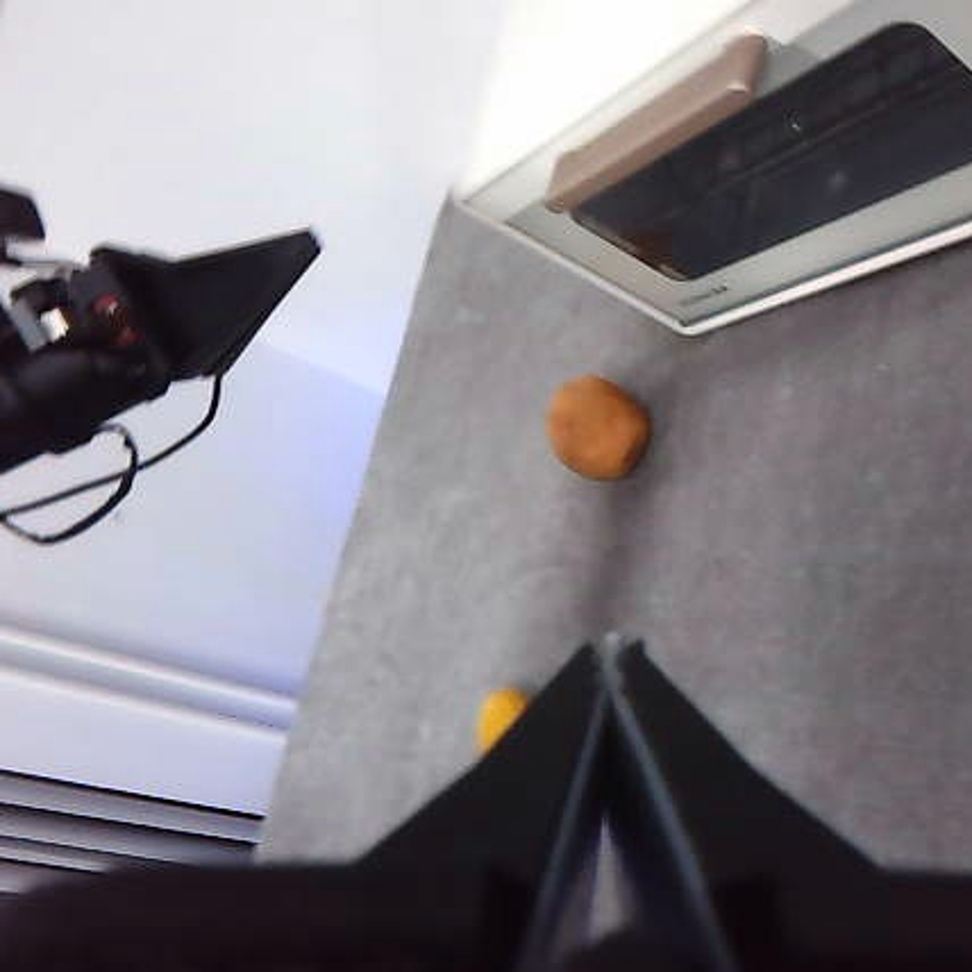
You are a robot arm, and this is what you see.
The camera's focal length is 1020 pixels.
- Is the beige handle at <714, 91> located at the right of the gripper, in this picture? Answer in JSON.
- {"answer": true}
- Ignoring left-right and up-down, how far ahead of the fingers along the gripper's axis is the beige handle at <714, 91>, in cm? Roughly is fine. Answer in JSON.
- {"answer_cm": 32}
